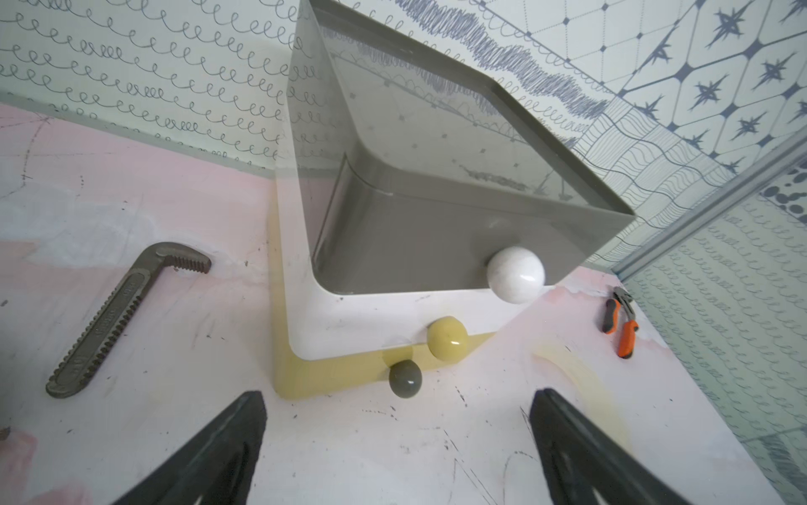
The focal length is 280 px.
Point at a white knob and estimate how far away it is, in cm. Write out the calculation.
Pixel: (517, 276)
Edge pixels: (506, 248), (525, 302)
Span in the image = √((525 − 506)² + (302 − 248)²) = 57 px
Physical span ≈ 2.8 cm
Distance from the camera = focal length × physical span ÷ span in the image = 280 × 2.8 ÷ 57 = 13.8 cm
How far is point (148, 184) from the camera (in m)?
0.299
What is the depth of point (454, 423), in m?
0.275
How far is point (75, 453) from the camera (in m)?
0.167
